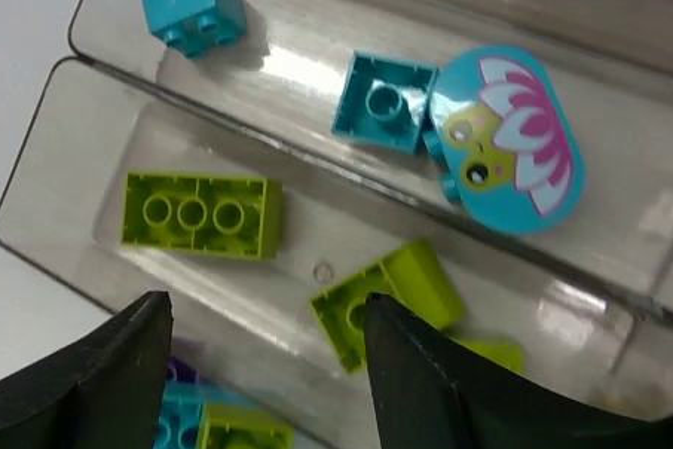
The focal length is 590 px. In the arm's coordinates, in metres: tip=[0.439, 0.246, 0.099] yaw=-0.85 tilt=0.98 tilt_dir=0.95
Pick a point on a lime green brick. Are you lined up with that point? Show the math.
Lime green brick: at (176, 211)
Spot straight below the gripper: (331, 295)
Gap right in the picture ≈ -0.065 m
Gap up in the picture ≈ 0.034 m
Picture right, in the arm's axes = (cos(yaw), sin(yaw)) = (cos(-0.85), sin(-0.85)) = (0.660, -0.751)
Picture up, in the arm's axes = (-sin(yaw), cos(yaw)) = (0.751, 0.660)
Move = gap right × picture right + gap up × picture up = -0.065 × (0.660, -0.751) + 0.034 × (0.751, 0.660) = (-0.017, 0.071) m
Goal = tip + move = (0.439, 0.246) + (-0.017, 0.071) = (0.422, 0.317) m
Length of the move = √((-0.017)² + 0.071²) = 0.073 m
Lined up (within 0.02 m)? 0.073 ≥ 0.02, so no
